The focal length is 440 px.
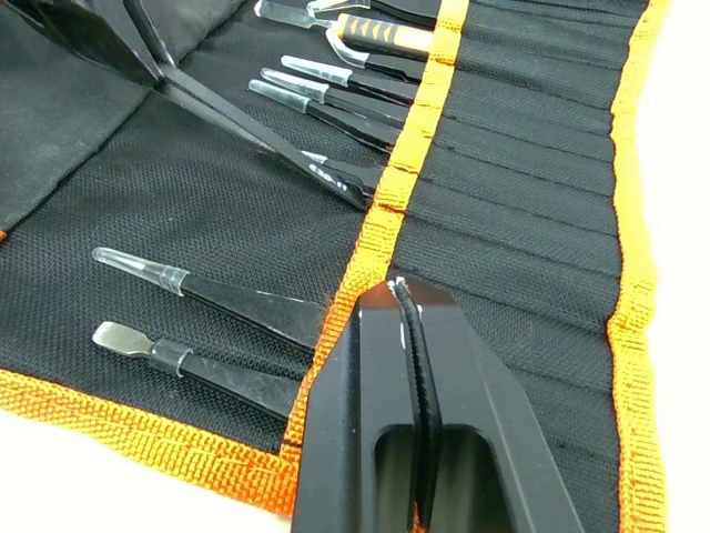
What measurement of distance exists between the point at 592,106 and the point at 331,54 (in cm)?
9.6

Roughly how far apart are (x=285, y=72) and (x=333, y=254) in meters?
0.074

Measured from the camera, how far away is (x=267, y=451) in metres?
0.088

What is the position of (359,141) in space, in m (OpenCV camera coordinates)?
(0.001, -0.038, 0.136)

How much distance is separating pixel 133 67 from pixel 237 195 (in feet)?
0.135

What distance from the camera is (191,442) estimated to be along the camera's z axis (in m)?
0.087

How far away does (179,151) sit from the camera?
0.133 m

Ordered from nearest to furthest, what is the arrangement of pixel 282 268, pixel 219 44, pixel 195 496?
pixel 195 496, pixel 282 268, pixel 219 44

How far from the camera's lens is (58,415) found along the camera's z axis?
8.9cm

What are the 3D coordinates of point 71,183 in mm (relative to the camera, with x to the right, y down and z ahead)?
(-83, -23, 125)

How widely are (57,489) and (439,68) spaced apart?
164 mm

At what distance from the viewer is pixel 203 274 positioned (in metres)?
0.114

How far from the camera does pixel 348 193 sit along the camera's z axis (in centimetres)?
12.4

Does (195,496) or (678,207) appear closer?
(195,496)

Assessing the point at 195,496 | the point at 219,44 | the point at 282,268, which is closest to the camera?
the point at 195,496

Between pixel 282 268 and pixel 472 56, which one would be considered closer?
pixel 282 268

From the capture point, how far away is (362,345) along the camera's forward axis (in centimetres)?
6.6

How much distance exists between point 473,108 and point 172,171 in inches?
3.98

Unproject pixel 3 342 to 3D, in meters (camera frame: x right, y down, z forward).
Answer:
(-0.078, 0.017, 0.094)

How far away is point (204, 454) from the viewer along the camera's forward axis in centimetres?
8.6

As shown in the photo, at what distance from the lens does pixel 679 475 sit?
0.088m

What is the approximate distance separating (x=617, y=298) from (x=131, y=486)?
0.118 m
